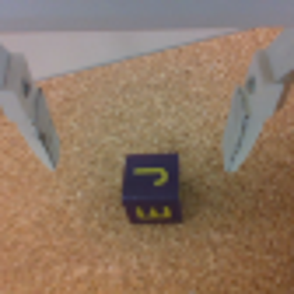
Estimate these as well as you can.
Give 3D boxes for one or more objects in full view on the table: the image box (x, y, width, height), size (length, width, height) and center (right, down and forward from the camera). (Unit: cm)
1. purple letter cube: [122, 154, 60, 70], [3.6, 3.5, 3.6], [0.6, 2.9, 24.5] cm

